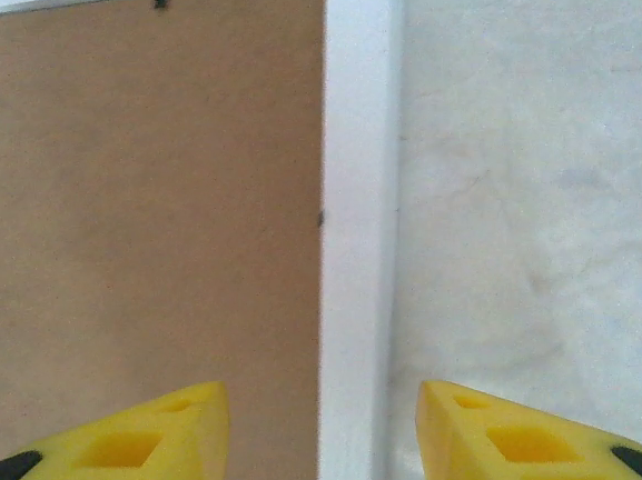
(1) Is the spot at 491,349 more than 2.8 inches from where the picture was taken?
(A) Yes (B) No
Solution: A
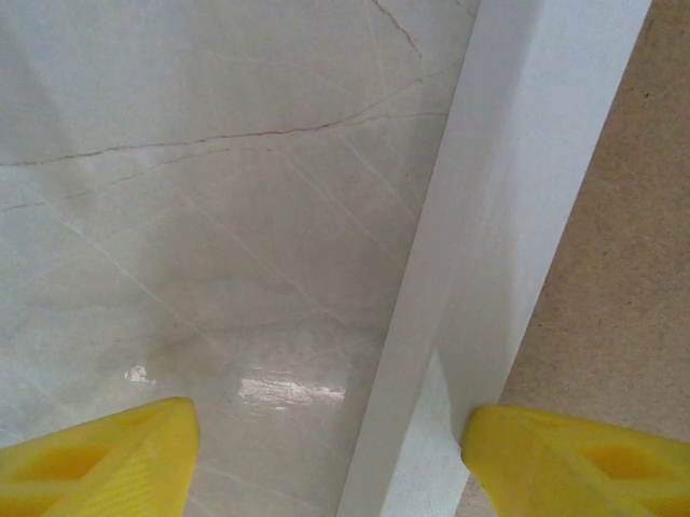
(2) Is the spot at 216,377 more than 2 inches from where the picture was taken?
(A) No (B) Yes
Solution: B
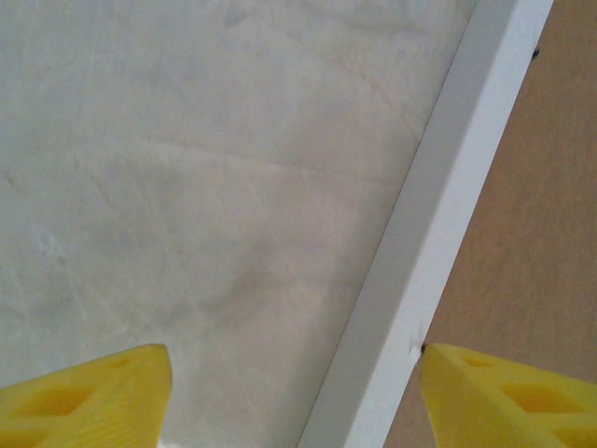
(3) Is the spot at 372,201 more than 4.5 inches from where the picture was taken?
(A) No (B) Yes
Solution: B
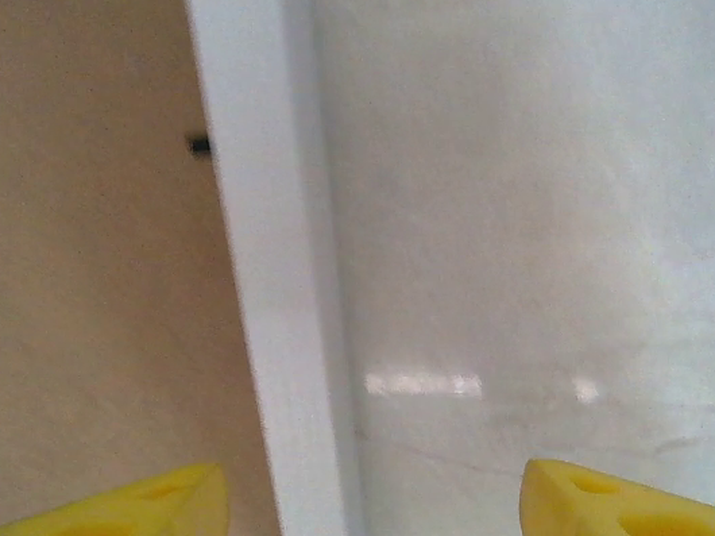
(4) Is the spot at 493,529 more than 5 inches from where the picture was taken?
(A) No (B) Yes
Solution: B
